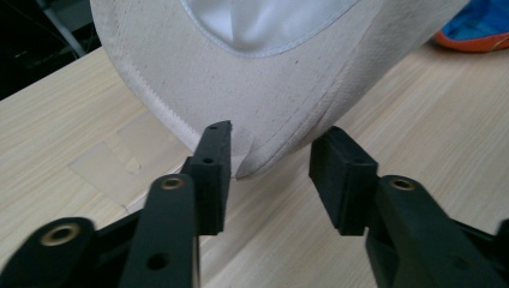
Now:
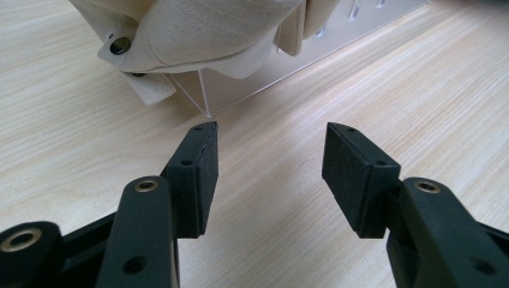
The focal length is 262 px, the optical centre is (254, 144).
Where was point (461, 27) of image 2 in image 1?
[431, 88]
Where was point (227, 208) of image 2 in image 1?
out of view
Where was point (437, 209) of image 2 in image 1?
on the gripper
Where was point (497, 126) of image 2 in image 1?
hidden
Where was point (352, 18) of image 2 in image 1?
hidden
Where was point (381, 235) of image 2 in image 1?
on the gripper
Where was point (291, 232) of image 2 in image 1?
out of view
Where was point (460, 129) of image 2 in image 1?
hidden
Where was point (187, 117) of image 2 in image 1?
hidden
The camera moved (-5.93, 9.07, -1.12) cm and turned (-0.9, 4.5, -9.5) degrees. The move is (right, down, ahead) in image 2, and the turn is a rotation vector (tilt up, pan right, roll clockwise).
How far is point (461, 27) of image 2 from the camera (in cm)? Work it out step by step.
Match in image 1: (431, 88)
Lens distortion: small
Corrected for the turn = (431, 88) rotated by (0.9, -4.5, 9.5) degrees = (410, 114)
Shift in y = 114 - 27 = 87 px
Pixels from centre = 114 - 144 = -30 px
Depth = (focal length × move down - pixels from centre × move ahead) / shift = (262 × 9.07 - (-30) × (-1.12)) / 87 = (2376.34 - 33.6) / 87 = 2342.74 / 87 = 26.9 cm
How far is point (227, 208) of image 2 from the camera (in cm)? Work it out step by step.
Match in image 1: out of view, so can't triangulate
Depth by eye ≈ 15.0 cm
